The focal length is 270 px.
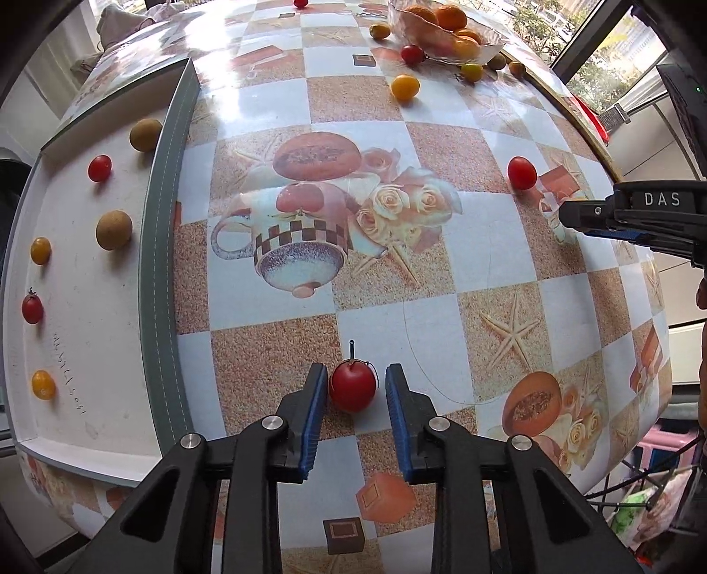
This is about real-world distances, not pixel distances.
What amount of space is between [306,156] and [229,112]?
3.19 inches

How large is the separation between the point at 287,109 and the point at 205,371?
0.574 ft

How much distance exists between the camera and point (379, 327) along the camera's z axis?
132 millimetres

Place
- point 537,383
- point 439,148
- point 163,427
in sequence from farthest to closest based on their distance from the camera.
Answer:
point 439,148
point 537,383
point 163,427

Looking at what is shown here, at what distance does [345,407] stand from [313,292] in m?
0.057

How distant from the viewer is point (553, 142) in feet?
0.599

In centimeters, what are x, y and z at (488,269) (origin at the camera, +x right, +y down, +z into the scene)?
(7.7, -1.9, 14.5)

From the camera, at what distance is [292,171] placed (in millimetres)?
143

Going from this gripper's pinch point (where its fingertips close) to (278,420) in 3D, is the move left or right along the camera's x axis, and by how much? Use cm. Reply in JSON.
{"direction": "left", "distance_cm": 2.4}

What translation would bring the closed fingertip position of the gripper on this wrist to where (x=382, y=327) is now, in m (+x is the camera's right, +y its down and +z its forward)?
(0.013, -0.022, 0.002)

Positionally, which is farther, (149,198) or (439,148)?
(439,148)

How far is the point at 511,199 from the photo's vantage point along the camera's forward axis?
157 millimetres

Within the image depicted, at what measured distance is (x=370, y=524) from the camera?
107 mm

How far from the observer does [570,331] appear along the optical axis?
0.476ft

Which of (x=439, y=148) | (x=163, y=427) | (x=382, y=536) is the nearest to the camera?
(x=163, y=427)

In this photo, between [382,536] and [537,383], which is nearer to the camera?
[382,536]

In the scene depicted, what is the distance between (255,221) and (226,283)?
36mm

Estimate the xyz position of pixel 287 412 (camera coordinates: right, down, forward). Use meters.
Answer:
(-0.023, 0.038, 0.086)

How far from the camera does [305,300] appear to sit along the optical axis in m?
0.131

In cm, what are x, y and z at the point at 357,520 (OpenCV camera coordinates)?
(0.1, 11.3, 10.8)

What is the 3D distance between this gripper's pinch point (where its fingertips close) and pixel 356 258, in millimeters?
57

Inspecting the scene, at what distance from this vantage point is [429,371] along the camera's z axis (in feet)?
0.429

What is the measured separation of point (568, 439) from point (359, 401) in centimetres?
15.4

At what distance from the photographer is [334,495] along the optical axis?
0.367 feet

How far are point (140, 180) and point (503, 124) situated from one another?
0.289 metres

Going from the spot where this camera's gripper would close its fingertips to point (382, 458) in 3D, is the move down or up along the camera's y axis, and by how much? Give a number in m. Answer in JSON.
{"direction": "down", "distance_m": 0.043}

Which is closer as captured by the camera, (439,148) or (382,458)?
(382,458)
